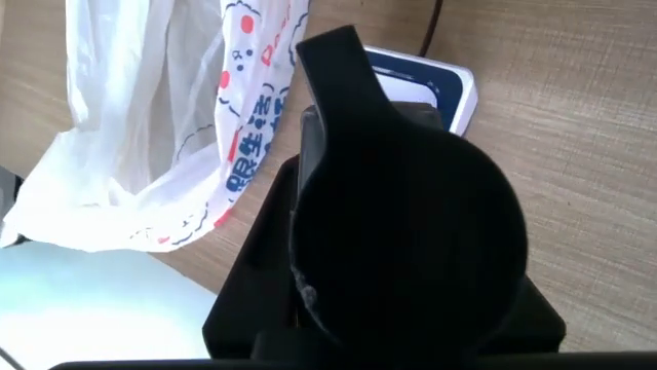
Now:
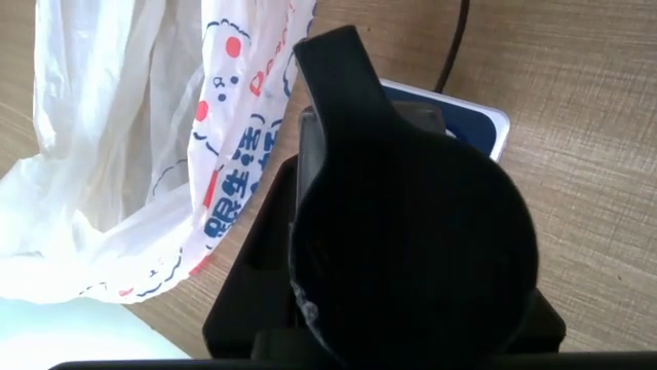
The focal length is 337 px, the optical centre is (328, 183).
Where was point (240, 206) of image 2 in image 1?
[256, 163]
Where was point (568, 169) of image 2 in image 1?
[530, 117]
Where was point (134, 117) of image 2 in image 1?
[155, 92]
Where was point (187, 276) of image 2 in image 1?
[212, 228]
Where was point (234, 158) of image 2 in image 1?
[249, 123]
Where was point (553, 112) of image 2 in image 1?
[519, 70]
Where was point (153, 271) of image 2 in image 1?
[185, 222]
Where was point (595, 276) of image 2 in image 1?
[550, 204]
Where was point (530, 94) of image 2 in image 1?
[499, 55]
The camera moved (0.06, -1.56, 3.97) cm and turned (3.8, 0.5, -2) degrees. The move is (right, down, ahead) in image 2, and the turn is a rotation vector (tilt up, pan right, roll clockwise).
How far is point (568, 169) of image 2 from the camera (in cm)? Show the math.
Match in image 1: (530, 117)
Lens distortion: small
With the camera's turn undone = (530, 117) rotated by (-3.8, -0.5, 2) degrees = (526, 147)
Parallax in x = 526 - 568 = -42 px
Pixels from centre = 526 - 328 = 198 px
Depth = (focal length × move right - pixels from centre × move ahead) / parallax = (337 × 0.06 - 198 × 3.97) / (-42) = (20.22 - 786.06) / (-42) = -765.84 / (-42) = 18.2 cm
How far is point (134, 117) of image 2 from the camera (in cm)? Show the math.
Match in image 1: (155, 92)
Lens distortion: small
With the camera's turn undone = (155, 92) rotated by (-3.8, -0.5, 2) degrees = (157, 109)
Parallax in x = 157 - 134 = 23 px
Pixels from centre = 157 - 328 = -171 px
Depth = (focal length × move right - pixels from centre × move ahead) / parallax = (337 × 0.06 - (-171) × 3.97) / 23 = (20.22 - (-678.87)) / 23 = 699.09 / 23 = 30.4 cm
